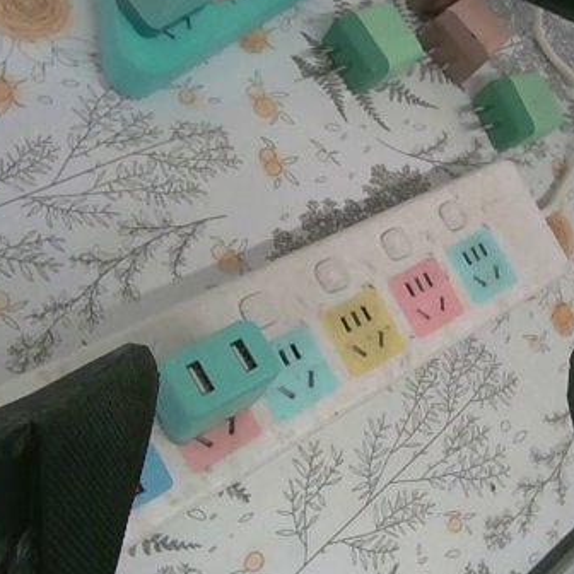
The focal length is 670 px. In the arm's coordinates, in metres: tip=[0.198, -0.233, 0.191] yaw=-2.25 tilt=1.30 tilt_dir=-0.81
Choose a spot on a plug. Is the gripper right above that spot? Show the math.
Plug: at (221, 373)
Going straight down, the gripper lands at: (209, 447)
Gap right in the image ≈ -0.009 m
Gap up in the image ≈ 0.019 m
Image right, in the arm's axes = (cos(yaw), sin(yaw)) = (cos(-2.25), sin(-2.25)) = (-0.628, -0.778)
Image up, in the arm's axes = (-sin(yaw), cos(yaw)) = (0.778, -0.628)
Move = gap right * image right + gap up * image up = -0.009 * (-0.628, -0.778) + 0.019 * (0.778, -0.628) = (0.020, -0.005) m
Goal = tip + move = (0.198, -0.233) + (0.020, -0.005) = (0.218, -0.238) m
Distance to move = sqrt(0.020^2 + (-0.005)^2) = 0.021 m
Lined up (within 0.02 m)? 0.021 >= 0.02, so no
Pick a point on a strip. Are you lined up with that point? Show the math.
Strip: at (404, 292)
Going straight down, the gripper lands at: (209, 447)
Gap right in the image ≈ 0.091 m
Gap up in the image ≈ 0.082 m
Image right, in the arm's axes = (cos(yaw), sin(yaw)) = (cos(-2.25), sin(-2.25)) = (-0.628, -0.778)
Image up, in the arm's axes = (-sin(yaw), cos(yaw)) = (0.778, -0.628)
Move = gap right * image right + gap up * image up = 0.091 * (-0.628, -0.778) + 0.082 * (0.778, -0.628) = (0.007, -0.122) m
Goal = tip + move = (0.198, -0.233) + (0.007, -0.122) = (0.205, -0.355) m
Distance to move = sqrt(0.007^2 + (-0.122)^2) = 0.122 m
Lined up (within 0.02 m)? 0.122 >= 0.02, so no
